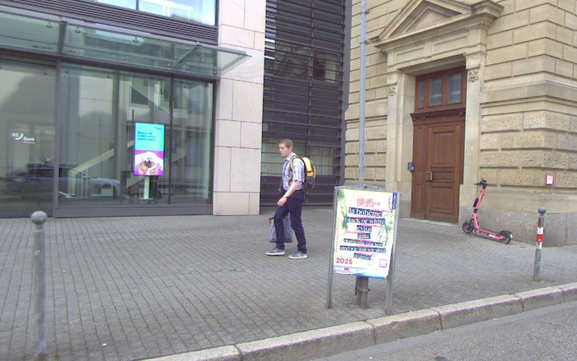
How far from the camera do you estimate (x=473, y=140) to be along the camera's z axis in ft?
33.2

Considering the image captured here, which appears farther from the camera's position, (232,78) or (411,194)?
(411,194)

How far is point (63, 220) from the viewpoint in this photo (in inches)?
344

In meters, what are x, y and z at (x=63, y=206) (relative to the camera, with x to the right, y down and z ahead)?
(-4.93, 0.54, 9.52)

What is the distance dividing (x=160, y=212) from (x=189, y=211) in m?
0.68

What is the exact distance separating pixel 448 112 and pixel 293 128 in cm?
454

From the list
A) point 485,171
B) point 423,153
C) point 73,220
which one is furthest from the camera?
point 423,153

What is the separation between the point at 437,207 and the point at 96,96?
79.4 feet

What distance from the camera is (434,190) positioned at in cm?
1175

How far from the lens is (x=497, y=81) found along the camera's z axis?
383 inches

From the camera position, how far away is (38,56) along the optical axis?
929 cm

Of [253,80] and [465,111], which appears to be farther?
[253,80]

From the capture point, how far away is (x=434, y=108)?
11543 millimetres

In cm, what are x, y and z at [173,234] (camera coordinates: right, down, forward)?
(-204, 92, 772)

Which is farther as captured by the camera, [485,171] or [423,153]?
[423,153]

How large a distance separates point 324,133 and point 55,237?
8.59 m

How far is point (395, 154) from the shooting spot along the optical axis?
40.2 ft

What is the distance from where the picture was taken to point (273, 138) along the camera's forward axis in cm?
1369

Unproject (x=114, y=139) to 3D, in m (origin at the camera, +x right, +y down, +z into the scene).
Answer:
(-11.52, -2.61, 28.76)

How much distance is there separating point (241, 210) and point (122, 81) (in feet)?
69.2

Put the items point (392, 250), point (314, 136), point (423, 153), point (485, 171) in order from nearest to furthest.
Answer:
point (392, 250) < point (485, 171) < point (423, 153) < point (314, 136)

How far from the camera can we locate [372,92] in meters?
13.0

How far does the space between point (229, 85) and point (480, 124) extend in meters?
6.17
